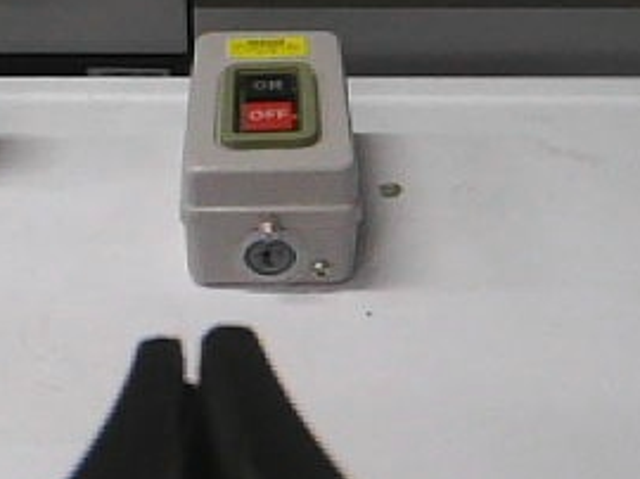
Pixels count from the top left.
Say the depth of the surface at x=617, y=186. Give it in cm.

45

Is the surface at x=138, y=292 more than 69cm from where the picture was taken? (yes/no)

no

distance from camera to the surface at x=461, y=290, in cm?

40

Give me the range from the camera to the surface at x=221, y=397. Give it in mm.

98

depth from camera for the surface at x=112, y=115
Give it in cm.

49

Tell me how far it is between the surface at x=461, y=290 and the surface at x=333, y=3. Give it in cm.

17

